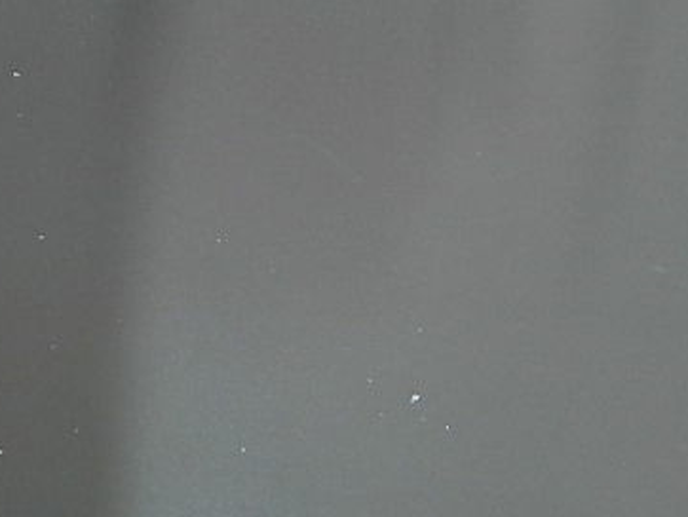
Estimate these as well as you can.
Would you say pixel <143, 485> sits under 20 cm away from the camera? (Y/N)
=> N
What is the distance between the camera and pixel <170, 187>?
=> 34.0 cm
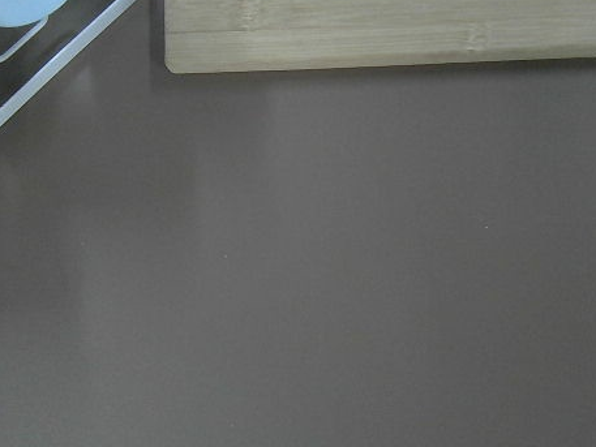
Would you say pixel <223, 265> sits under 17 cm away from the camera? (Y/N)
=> N
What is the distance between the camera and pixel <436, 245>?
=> 37.3 cm
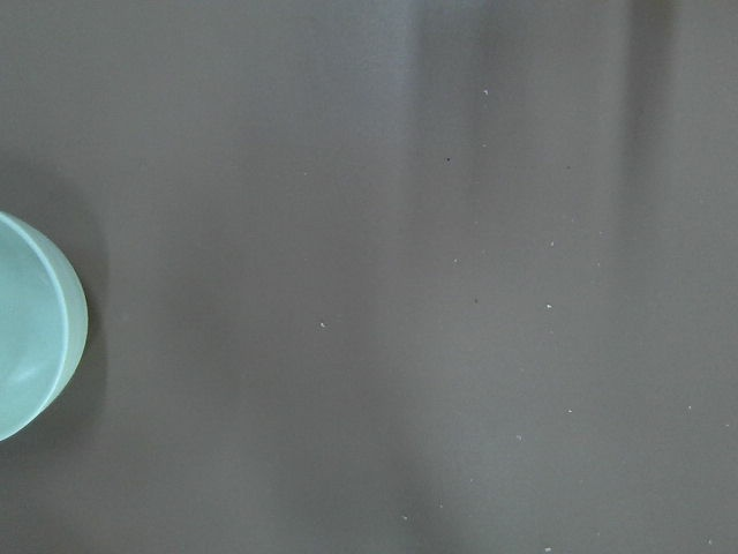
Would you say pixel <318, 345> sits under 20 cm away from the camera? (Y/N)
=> N
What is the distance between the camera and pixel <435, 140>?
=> 31.4 cm
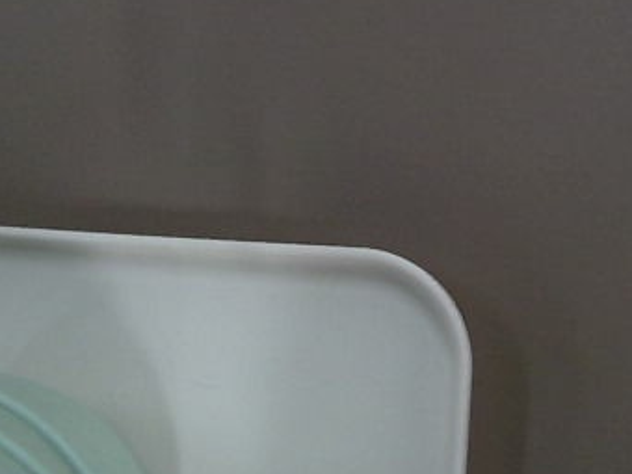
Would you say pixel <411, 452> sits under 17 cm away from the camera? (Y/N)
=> N
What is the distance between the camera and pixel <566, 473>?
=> 25.8 cm
